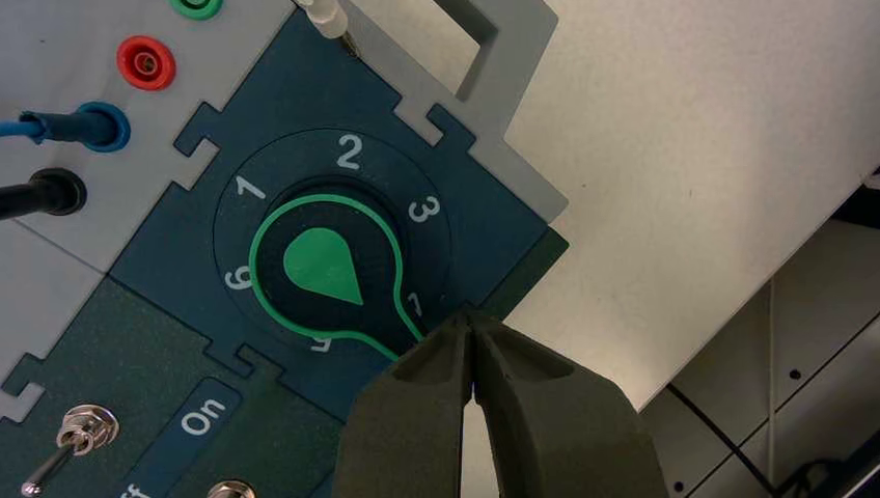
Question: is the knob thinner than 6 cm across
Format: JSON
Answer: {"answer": true}

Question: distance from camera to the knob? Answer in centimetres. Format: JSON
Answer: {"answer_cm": 12.5}

